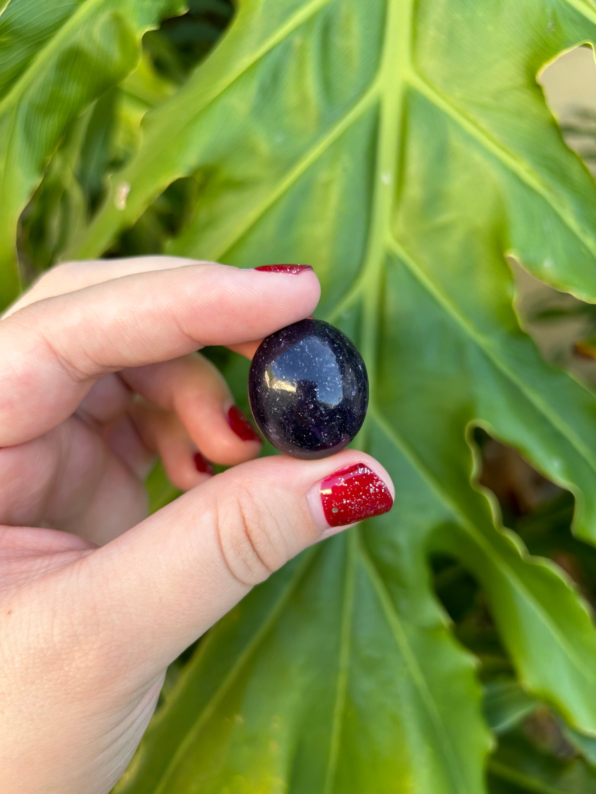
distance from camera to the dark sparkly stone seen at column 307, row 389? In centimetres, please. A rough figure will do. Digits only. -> 15
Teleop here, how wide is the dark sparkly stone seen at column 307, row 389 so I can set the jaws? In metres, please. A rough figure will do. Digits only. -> 0.02
